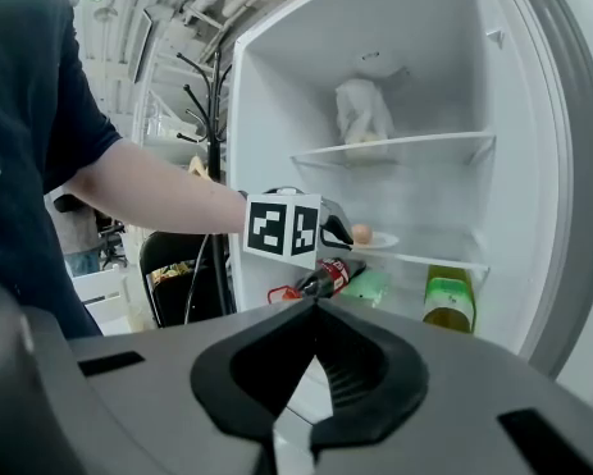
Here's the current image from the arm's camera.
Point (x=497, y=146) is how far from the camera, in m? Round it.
Somewhere near 0.17 m.
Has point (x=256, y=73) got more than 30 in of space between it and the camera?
Nope
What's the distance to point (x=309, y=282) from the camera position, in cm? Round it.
Roughly 47 cm.
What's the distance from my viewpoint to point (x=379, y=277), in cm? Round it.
55 cm from the camera.
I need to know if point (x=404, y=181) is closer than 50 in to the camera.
Yep
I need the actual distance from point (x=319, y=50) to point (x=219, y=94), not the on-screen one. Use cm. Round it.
Around 53 cm, point to point.
